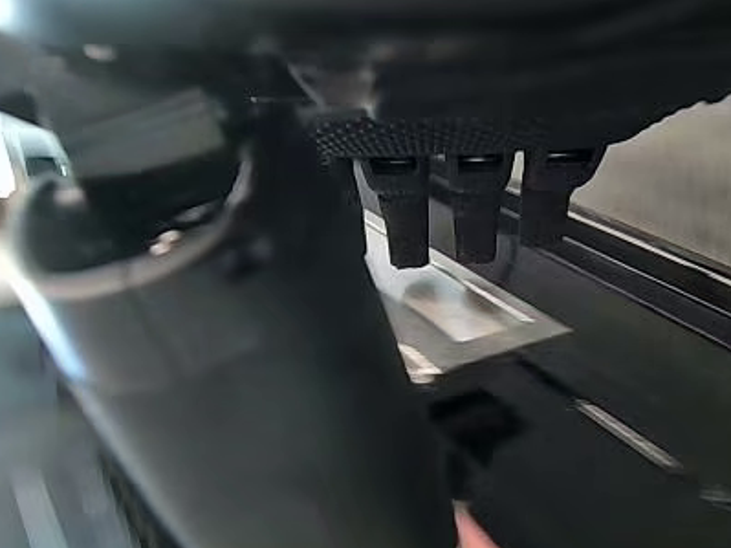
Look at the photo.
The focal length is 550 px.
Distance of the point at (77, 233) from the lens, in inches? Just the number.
2.0
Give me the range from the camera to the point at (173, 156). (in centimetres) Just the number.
5.0
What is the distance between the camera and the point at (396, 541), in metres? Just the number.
0.064
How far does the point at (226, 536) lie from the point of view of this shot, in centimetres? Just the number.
6.0
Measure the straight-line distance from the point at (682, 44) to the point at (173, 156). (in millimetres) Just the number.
47
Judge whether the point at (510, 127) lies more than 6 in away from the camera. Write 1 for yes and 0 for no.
0
